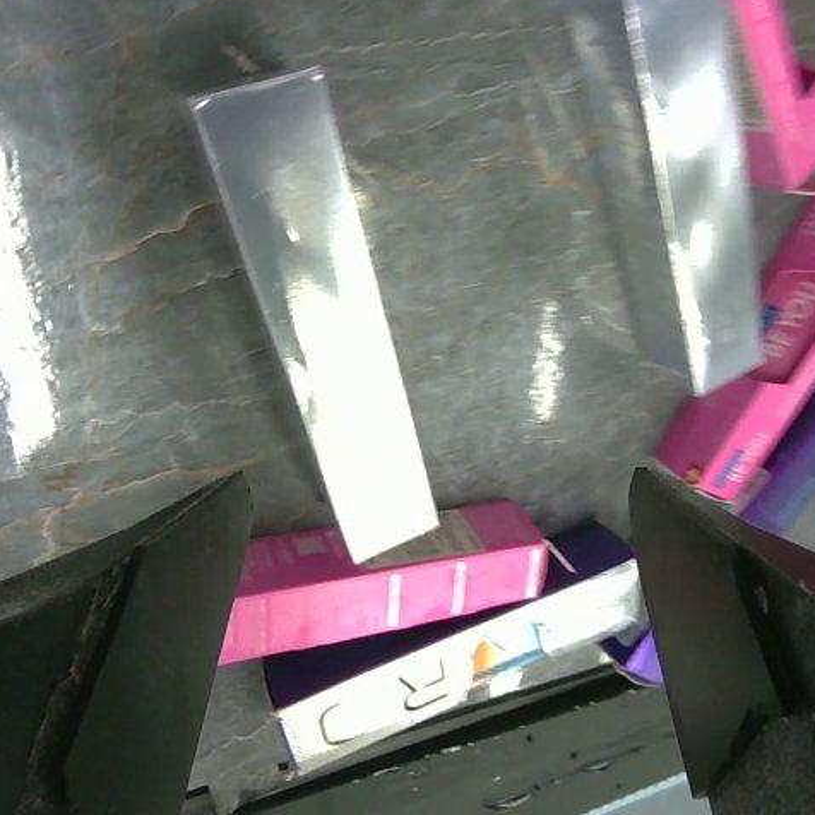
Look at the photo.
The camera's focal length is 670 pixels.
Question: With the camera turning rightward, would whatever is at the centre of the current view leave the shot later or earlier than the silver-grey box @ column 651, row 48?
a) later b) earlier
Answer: b

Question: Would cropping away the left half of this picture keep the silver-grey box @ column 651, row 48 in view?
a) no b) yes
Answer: b

